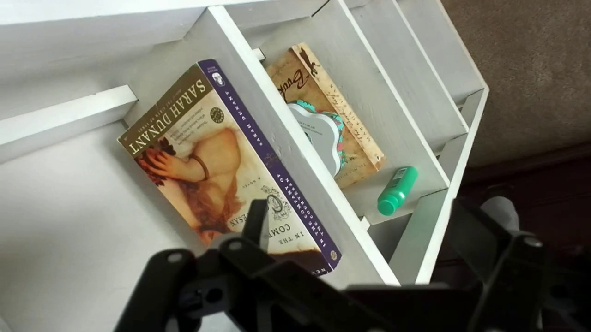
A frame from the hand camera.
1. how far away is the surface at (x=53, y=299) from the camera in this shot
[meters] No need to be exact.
Somewhere near 0.30 m.
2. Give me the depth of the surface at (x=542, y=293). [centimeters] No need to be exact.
About 9 cm from the camera.
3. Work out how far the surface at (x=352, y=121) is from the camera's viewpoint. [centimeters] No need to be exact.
Roughly 45 cm.
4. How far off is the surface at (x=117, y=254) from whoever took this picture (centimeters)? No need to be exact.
The camera is 35 cm from the surface at (x=117, y=254).
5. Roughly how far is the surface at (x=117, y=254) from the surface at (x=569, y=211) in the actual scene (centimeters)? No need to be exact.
approx 82 cm
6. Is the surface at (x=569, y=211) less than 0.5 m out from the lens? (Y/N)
N
